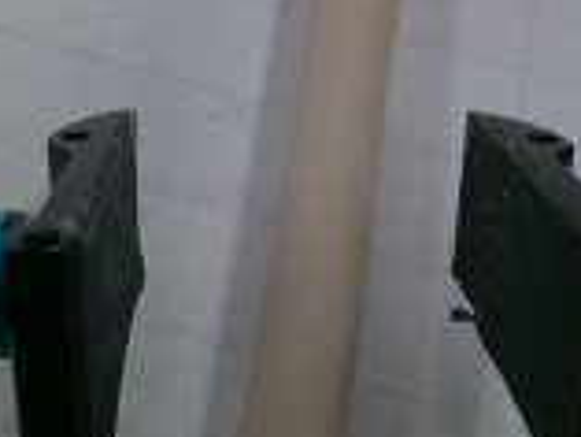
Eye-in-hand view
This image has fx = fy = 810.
[request] Estimate the camera's range to the handle seen at (327,153).
[reply] Seen from the camera, the handle seen at (327,153) lies at a depth of 13.2 cm.
[request] Camera distance of the spot at (149,72)?
[reply] The spot at (149,72) appears at a camera distance of 13.3 cm.
[request] Please identify which of the spot at (79,364) and the spot at (342,305) is nearest the camera.
[reply] Between the spot at (79,364) and the spot at (342,305), the one more in the foreground is the spot at (79,364).
[request] Please tell me whether the spot at (508,112) or the spot at (164,435) is farther from the camera.
[reply] Of the spot at (508,112) and the spot at (164,435), the one with the larger depth is the spot at (508,112).
[request] What's the z-distance of the spot at (249,68) from the camera?
[reply] In camera coordinates, the spot at (249,68) has a depth of 13.6 cm.
